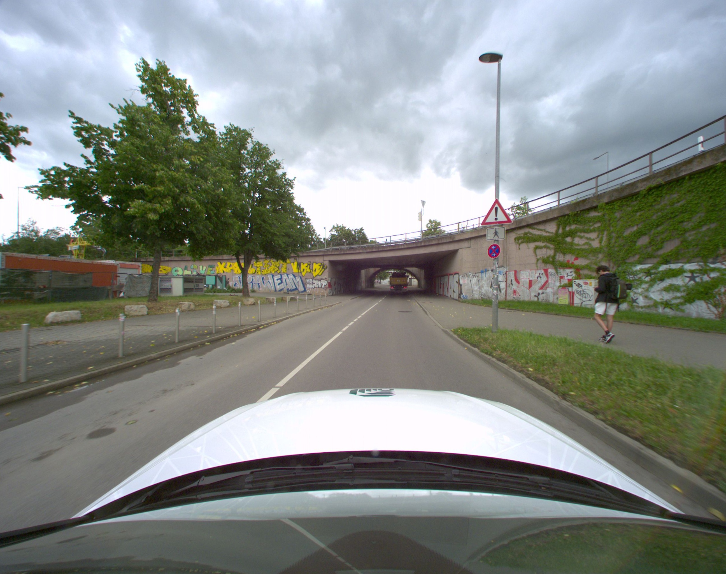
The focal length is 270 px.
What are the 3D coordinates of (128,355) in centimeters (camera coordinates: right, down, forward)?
(-524, 151, 594)

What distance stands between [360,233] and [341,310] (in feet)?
155

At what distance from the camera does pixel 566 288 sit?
1499cm

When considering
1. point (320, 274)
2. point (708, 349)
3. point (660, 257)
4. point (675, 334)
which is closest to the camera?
point (708, 349)

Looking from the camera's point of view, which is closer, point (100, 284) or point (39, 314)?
point (39, 314)

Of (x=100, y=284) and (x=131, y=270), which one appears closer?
(x=100, y=284)

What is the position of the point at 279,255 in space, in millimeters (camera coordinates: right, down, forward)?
(-7345, -2441, 22523)

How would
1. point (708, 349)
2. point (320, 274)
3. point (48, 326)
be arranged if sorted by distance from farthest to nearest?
point (320, 274), point (48, 326), point (708, 349)

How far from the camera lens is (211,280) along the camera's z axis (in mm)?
38382

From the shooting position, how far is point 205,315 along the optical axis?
13434 mm

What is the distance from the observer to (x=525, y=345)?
581cm

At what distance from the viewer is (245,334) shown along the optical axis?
9.36 metres

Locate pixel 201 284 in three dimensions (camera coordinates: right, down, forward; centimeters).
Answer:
(-1479, -7, 2411)

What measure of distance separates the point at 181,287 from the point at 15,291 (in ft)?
29.2

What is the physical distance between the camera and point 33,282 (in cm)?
1371

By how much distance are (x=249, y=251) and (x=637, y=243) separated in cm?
2411

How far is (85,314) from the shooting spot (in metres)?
11.4

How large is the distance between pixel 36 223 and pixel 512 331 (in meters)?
58.2

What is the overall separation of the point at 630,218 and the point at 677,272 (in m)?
3.01

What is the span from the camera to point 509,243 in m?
19.1

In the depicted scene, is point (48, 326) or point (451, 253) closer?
point (48, 326)

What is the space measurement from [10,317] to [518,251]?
964 inches

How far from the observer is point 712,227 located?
9.46 meters
